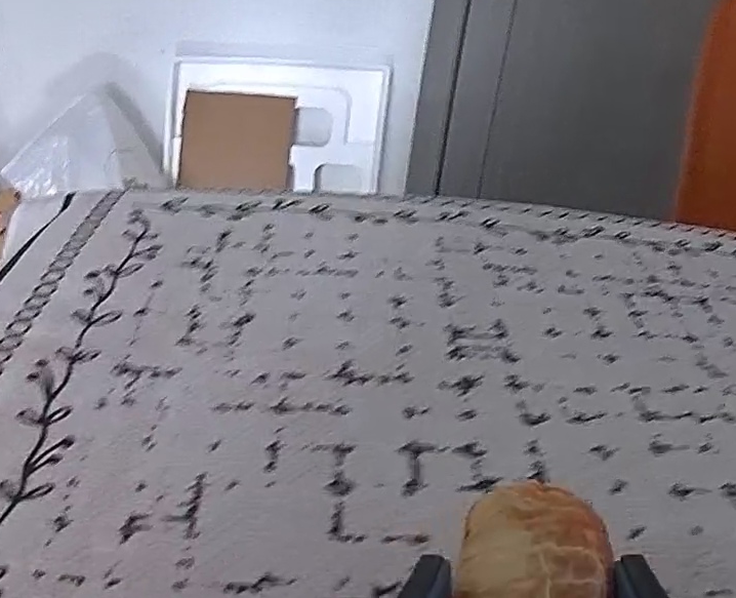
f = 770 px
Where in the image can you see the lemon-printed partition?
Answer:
The camera can't see the lemon-printed partition from here.
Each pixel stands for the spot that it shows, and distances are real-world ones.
From the spot at [632, 271], how far is the spot at [135, 71]?
Answer:
About 1449 millimeters, straight-line.
Where in the image can you see the table?
Answer:
[360, 365]
